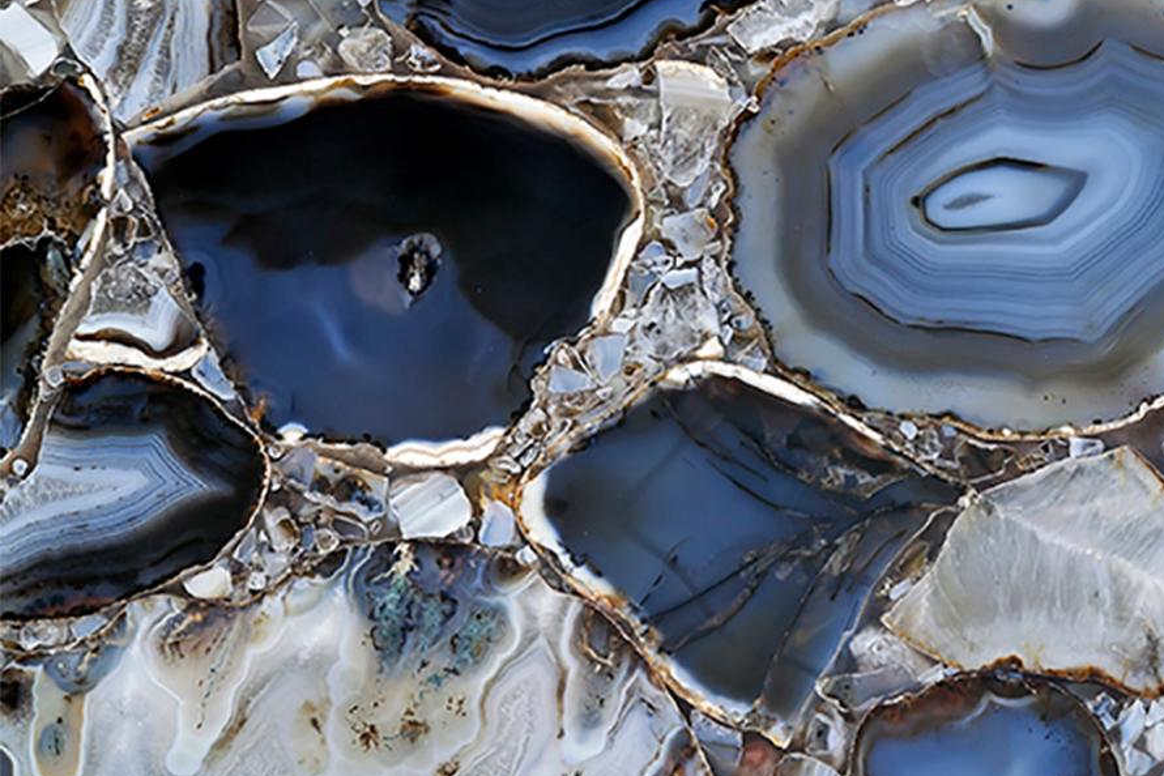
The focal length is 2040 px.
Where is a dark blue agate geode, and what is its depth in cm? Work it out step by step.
Location: (387, 252)
Edges: (167, 226), (606, 273)
Size in the image = √((606 - 167)² + (273 - 226)²) = 442 px
True size ≈ 5.5 cm
Depth = focal length · true size / size in the image = 2040 · 5.5 / 442 = 25.4 cm
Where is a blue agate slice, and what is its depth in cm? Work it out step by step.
Location: (734, 536)
Edges: (545, 474), (877, 579)
Size in the image = √((877 - 545)² + (579 - 474)²) = 348 px
True size ≈ 4.4 cm
Depth = focal length · true size / size in the image = 2040 · 4.4 / 348 = 25.8 cm
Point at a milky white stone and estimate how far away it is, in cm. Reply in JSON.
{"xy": [1083, 580], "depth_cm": 25.7}
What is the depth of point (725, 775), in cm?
26.1
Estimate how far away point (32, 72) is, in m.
0.26
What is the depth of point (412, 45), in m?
0.26
